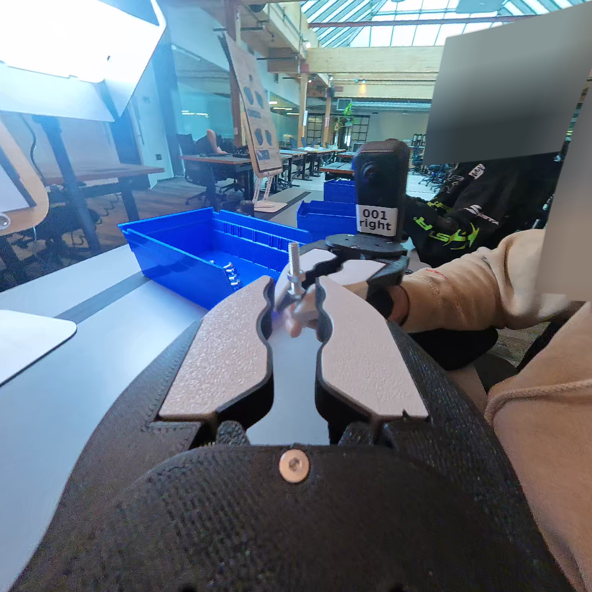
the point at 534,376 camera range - 8.9 inches
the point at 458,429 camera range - 2.4 inches
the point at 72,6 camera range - 13.1 inches
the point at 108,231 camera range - 109.8 inches
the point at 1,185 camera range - 11.1 inches
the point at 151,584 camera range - 1.4 inches
